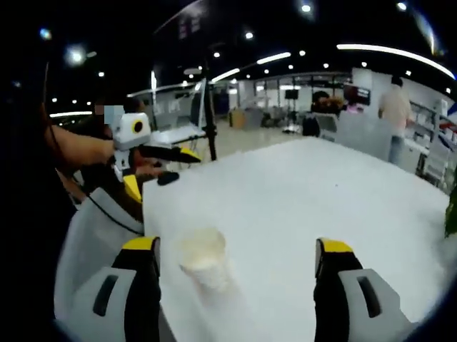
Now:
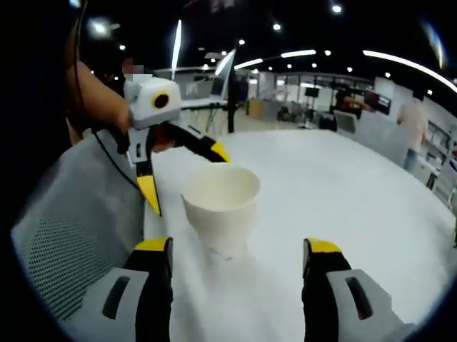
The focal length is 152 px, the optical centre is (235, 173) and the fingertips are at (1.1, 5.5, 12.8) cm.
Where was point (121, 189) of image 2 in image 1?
[120, 231]
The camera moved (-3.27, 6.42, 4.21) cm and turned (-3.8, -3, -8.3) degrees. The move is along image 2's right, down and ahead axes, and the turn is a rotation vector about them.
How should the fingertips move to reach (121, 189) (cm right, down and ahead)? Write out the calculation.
In image 1: (120, 231)
Lens distortion: too large to triangulate
Depth ~ 23.0 cm
Right of the camera ~ -21.9 cm
Down from the camera ~ 3.2 cm
From the fingertips = (right, down, depth) - fingertips = (-21.9, 3.2, 23.0) - (1.1, 5.5, 12.8) = (-23.0, -2.3, 10.2) cm
Would closing now pinch that exact spot? no
